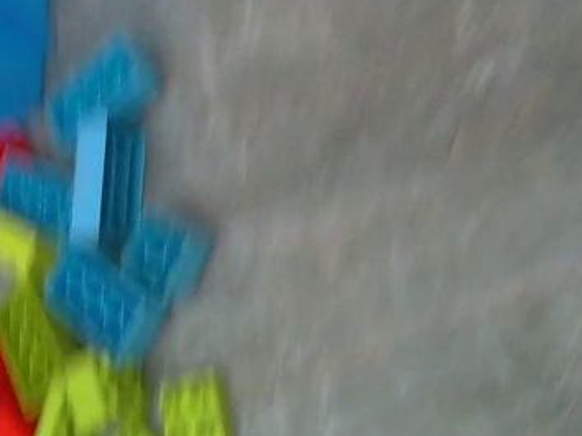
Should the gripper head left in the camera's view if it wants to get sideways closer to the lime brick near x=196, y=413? Yes.
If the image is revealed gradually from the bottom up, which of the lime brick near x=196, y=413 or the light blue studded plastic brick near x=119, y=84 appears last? The light blue studded plastic brick.
